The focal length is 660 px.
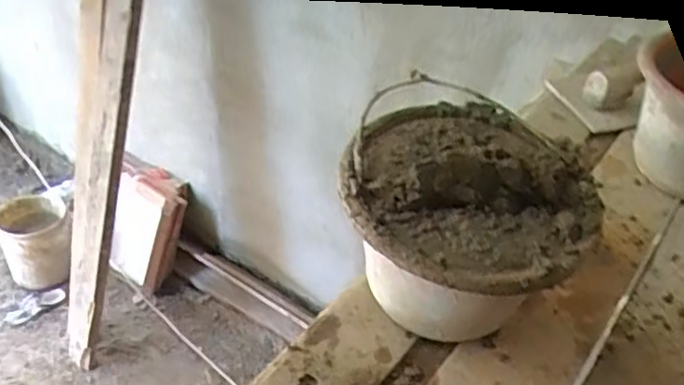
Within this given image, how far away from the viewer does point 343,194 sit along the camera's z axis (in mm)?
614

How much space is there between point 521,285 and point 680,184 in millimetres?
507

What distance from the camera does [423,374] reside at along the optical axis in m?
0.679

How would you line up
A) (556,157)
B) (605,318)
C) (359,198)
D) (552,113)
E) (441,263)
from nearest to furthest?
(441,263) → (359,198) → (556,157) → (605,318) → (552,113)

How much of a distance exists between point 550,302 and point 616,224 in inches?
8.09

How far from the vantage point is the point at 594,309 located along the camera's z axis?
764 millimetres

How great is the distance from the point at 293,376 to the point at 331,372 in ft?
0.123

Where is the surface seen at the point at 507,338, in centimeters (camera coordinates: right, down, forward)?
(17.7, 15.6, 70.0)

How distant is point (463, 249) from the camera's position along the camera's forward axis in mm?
582

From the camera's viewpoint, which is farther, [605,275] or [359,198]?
[605,275]

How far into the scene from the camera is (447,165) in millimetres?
603

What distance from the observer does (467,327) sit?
66.9 centimetres

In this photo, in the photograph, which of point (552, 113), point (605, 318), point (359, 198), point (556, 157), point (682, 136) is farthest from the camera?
point (552, 113)

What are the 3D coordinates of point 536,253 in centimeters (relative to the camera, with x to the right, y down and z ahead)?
(17.2, 5.4, 58.0)

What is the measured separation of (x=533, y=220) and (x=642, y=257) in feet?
1.089

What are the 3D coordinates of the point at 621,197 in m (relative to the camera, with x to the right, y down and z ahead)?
(0.396, 0.007, 0.927)

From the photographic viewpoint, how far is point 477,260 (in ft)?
1.900

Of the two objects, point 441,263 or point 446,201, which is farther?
point 446,201

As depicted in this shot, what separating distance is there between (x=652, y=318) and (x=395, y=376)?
32.8 centimetres

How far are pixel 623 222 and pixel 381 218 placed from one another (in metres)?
0.455

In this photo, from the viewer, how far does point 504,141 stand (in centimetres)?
70.4

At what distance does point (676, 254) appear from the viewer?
33.72 inches

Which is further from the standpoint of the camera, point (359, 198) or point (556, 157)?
point (556, 157)
